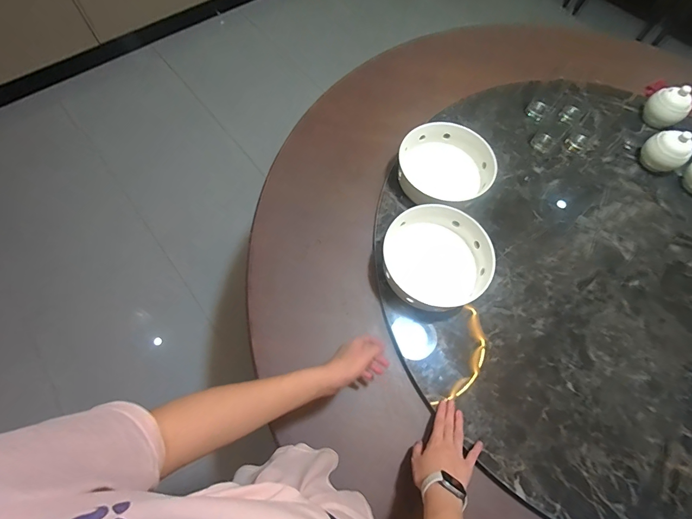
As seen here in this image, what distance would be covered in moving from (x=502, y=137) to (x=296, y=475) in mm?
1012

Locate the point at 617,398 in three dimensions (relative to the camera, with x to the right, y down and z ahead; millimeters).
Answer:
(561, 288, 737)

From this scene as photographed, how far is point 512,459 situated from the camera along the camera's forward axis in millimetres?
669

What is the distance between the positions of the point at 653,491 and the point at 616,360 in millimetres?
239

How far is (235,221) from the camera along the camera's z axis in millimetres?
1704

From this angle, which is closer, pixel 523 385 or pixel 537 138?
pixel 523 385

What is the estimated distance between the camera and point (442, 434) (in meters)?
0.650

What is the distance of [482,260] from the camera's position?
2.575 ft

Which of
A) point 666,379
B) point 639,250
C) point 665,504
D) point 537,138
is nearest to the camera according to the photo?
point 665,504

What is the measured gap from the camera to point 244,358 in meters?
0.745

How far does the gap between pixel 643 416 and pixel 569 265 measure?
33.6cm

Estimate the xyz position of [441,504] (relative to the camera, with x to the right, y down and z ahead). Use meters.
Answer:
(0.136, 0.350, 0.509)

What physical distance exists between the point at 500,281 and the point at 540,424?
11.87 inches

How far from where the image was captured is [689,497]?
26.69 inches

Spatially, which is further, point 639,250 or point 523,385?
point 639,250

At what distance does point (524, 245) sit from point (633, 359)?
1.064 ft

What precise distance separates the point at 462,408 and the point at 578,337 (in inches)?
12.58

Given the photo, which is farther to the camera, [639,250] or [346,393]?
[639,250]

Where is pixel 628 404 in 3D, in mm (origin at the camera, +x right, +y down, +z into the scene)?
(578, 298, 730)

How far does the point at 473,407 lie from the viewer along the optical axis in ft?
2.288

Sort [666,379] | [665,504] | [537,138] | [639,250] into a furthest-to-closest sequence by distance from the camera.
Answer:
[537,138] → [639,250] → [666,379] → [665,504]

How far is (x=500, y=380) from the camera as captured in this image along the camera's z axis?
2.351ft

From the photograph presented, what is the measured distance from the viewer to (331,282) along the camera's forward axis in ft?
2.709
